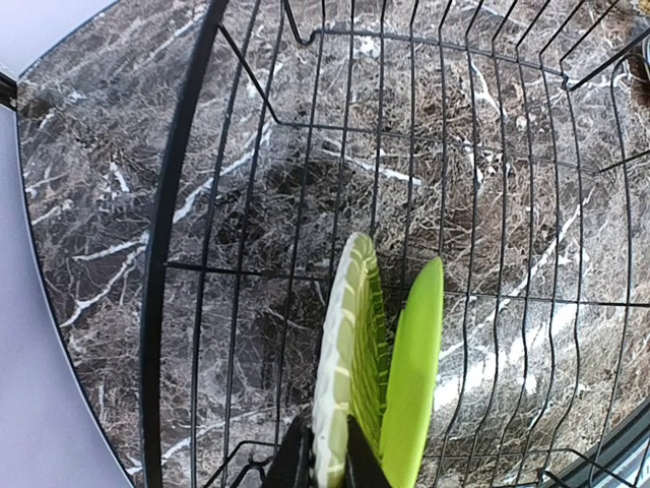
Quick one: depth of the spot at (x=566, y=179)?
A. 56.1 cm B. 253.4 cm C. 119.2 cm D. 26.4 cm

D

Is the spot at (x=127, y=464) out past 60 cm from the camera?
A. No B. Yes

A

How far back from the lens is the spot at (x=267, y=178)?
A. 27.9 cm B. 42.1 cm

A

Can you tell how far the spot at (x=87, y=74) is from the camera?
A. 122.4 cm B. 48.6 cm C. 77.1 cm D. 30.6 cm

D

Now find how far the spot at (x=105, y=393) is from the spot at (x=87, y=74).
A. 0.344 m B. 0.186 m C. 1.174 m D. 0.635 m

A

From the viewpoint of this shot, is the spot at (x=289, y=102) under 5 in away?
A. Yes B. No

B

